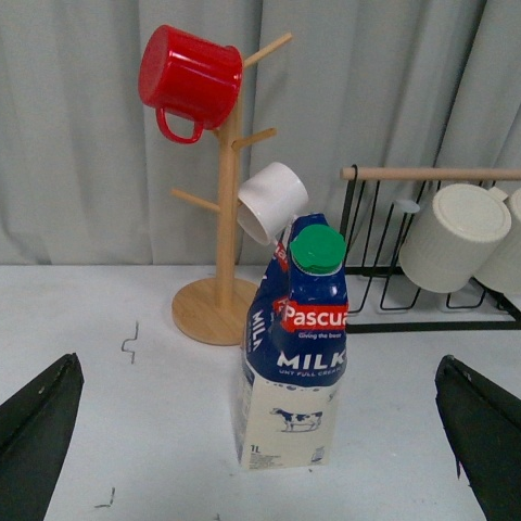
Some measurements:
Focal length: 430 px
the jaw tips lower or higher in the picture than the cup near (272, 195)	lower
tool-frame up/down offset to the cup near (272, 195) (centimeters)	9.5 down
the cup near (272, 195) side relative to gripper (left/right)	right
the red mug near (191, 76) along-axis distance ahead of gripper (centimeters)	30.6
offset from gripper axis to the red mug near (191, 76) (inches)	1.0 left and 1.1 up
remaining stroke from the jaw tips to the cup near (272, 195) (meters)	0.359
